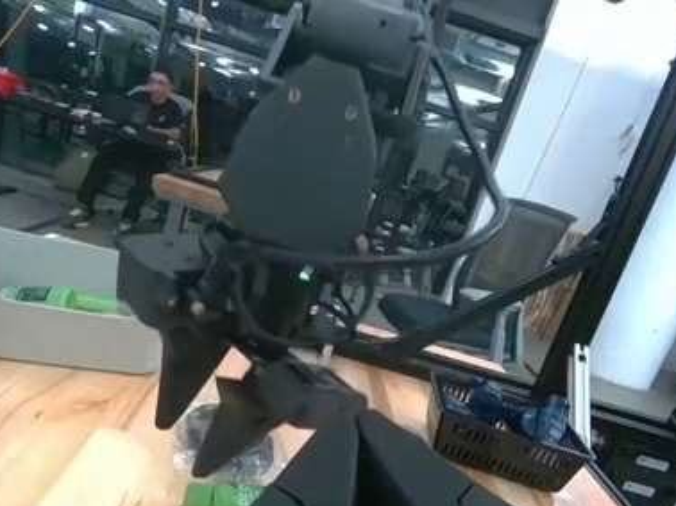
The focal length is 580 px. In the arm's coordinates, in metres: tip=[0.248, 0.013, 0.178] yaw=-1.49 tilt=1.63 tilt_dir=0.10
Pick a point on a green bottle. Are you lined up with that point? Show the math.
Green bottle: at (217, 503)
Where the gripper would land if it went straight down: below the image
Error right in the image ≈ -0.019 m
Error up in the image ≈ 0.223 m
Image right, in the arm's axes = (cos(yaw), sin(yaw)) = (cos(-1.49), sin(-1.49)) = (0.081, -0.997)
Image up, in the arm's axes = (-sin(yaw), cos(yaw)) = (0.997, 0.081)
Move = error right * image right + error up * image up = -0.019 * (0.081, -0.997) + 0.223 * (0.997, 0.081) = (0.221, 0.037) m
Goal = tip + move = (0.248, 0.013) + (0.221, 0.037) = (0.469, 0.050) m
Length of the move = sqrt(0.221^2 + 0.037^2) = 0.224 m
Lined up (within 0.02 m)? 0.224 >= 0.02, so no
